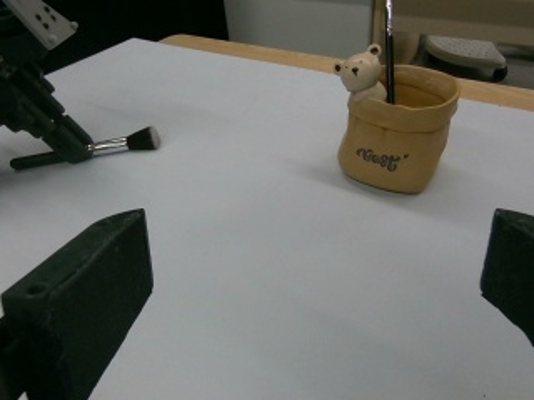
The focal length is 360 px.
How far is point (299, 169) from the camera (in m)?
0.323
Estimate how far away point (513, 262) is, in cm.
8.2
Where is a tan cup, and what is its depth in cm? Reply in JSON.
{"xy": [394, 137], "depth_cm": 25.4}
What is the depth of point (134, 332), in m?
0.217
